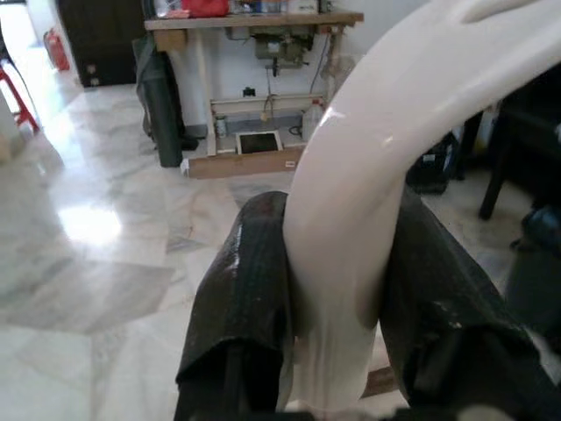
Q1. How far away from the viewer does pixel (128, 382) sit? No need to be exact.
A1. around 36 inches

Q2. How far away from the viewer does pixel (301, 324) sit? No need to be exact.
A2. around 3 inches

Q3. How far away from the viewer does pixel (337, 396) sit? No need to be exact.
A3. around 4 inches

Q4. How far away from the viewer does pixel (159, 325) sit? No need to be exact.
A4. around 41 inches

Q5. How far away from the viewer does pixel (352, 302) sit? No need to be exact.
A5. around 3 inches

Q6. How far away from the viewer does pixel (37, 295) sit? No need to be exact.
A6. around 46 inches

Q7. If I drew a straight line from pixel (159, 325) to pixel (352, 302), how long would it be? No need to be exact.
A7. around 43 inches

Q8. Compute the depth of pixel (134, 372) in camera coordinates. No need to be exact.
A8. around 36 inches

